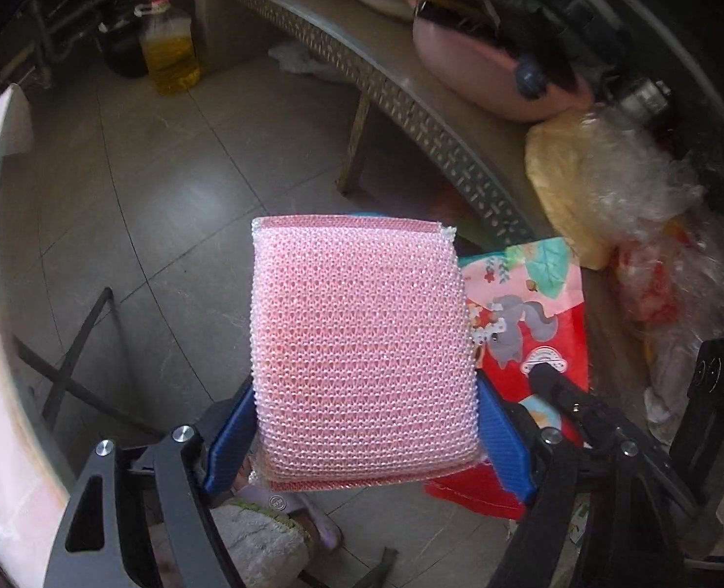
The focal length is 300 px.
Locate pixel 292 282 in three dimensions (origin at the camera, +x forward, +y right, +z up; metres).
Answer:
(0.100, -0.023, 0.004)

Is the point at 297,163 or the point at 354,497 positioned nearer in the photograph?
the point at 354,497

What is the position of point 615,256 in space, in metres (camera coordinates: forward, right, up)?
(0.255, 0.290, 0.045)

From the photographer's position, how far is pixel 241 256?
21.99 inches

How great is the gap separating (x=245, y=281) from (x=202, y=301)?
0.10 m

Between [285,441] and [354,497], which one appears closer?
[285,441]

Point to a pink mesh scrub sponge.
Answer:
(363,350)

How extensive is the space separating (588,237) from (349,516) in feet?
2.04

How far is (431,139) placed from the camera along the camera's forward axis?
310mm

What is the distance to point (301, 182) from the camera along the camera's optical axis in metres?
0.62

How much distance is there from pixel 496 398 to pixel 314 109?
80.8 centimetres

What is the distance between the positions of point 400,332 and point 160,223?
2.106 feet

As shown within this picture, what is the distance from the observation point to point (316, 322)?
0.319 ft

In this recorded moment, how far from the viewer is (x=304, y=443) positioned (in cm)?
8.6

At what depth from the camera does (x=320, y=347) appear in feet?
0.31

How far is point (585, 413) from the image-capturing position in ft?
0.39

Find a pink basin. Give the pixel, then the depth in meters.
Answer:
(491, 71), 0.224 meters

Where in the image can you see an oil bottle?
(170, 52)

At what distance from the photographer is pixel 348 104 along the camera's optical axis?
71.5 cm

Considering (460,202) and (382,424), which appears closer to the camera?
(382,424)
